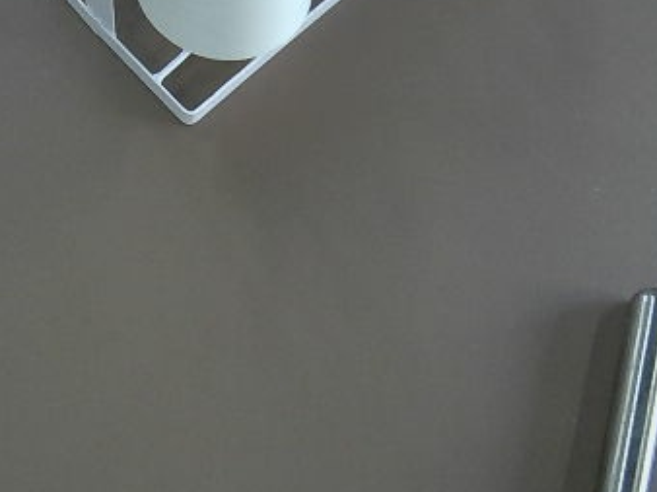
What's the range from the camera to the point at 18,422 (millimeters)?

409 mm

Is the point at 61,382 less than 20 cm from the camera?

no

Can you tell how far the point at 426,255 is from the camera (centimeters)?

47.0 cm

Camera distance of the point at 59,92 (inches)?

17.8 in

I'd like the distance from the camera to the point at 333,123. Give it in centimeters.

47.8 cm

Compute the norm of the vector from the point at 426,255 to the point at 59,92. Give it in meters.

0.204 m

